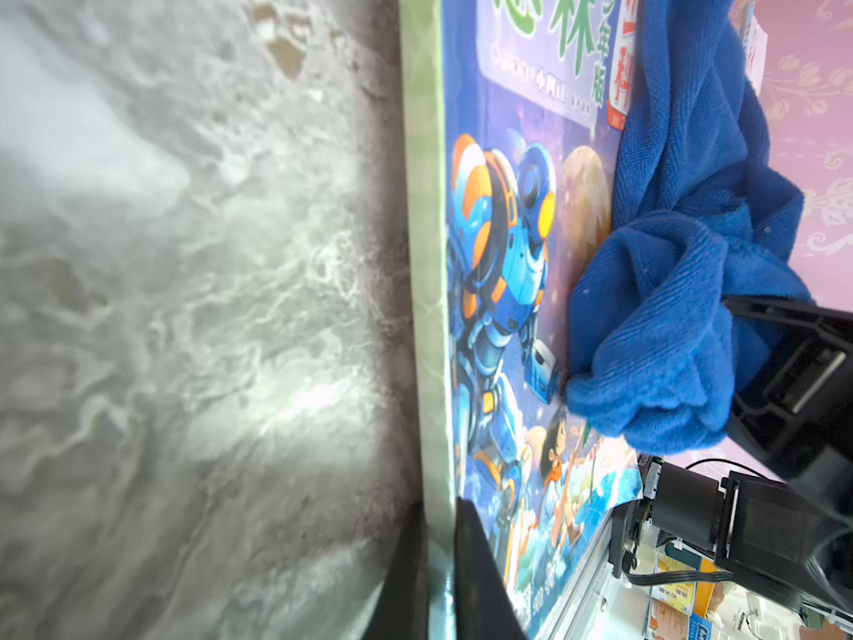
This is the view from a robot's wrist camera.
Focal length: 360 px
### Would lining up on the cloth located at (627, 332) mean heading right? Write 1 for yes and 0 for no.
1

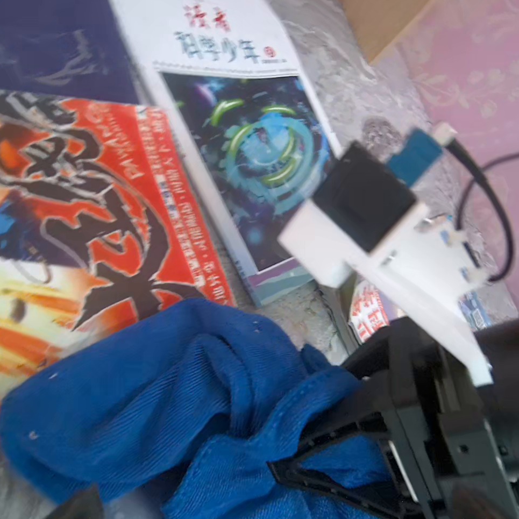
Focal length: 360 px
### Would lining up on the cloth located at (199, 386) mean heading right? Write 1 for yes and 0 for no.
0

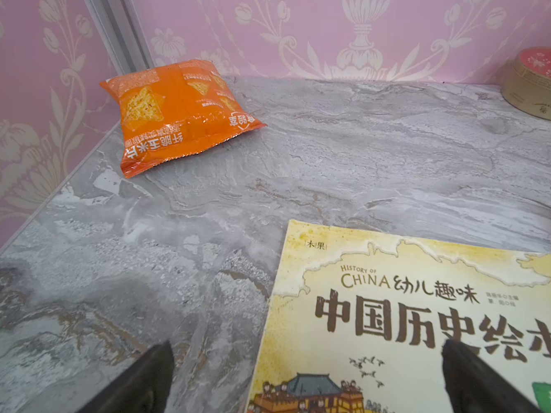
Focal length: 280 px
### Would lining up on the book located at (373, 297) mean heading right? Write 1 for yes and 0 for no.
1

